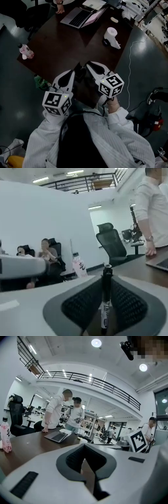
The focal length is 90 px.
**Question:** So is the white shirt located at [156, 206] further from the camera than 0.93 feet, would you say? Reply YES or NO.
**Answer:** YES

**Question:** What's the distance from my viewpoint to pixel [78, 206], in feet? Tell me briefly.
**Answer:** About 8.0 feet from the camera.

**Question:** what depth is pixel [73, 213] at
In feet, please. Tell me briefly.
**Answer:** The depth is 8.1 feet.

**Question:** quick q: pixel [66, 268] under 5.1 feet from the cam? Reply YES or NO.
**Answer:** NO

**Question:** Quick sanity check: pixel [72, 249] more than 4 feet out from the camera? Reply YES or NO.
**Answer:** YES

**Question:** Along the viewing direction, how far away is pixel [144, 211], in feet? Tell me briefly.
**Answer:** Its depth is about 2.1 feet.

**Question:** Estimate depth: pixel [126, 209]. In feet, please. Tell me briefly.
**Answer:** The camera is 14.1 feet from pixel [126, 209].

